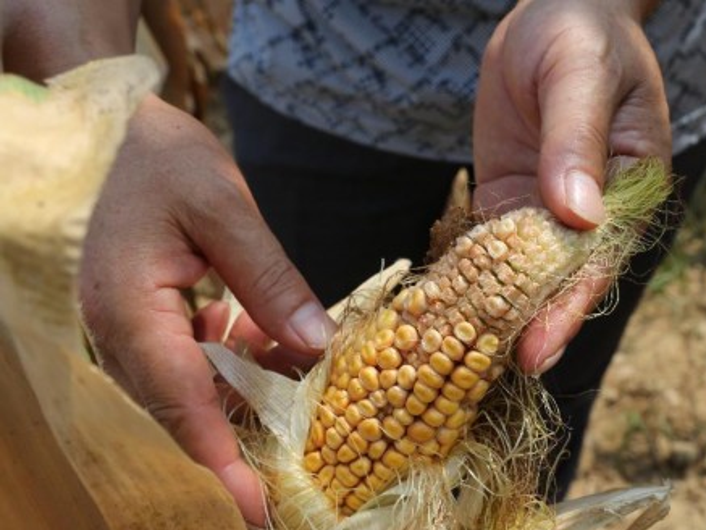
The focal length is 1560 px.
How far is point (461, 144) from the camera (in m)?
0.626
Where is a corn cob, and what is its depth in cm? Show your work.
Location: (433, 354)
Edge pixels: (320, 487), (553, 218)
Apparent size = sqrt((553 - 320)^2 + (487 - 218)^2) = 356 px
Real size: about 10.5 cm
Distance = focal length * real size / apparent size = 1560 * 10.5 / 356 = 46.0 cm
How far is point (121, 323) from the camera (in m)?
0.444
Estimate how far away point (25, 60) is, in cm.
48.6
